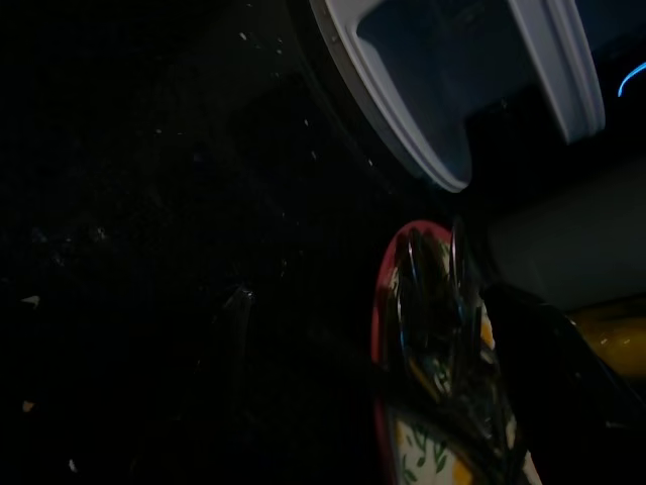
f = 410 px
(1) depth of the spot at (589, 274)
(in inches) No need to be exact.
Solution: Roughly 14 in.
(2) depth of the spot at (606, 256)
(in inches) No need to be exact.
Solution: Roughly 14 in.
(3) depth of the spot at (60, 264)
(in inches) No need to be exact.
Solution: Roughly 4 in.
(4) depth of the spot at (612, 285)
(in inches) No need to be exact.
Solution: Roughly 14 in.
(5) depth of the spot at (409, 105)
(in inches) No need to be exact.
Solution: Roughly 11 in.
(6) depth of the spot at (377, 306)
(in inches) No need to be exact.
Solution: Roughly 7 in.
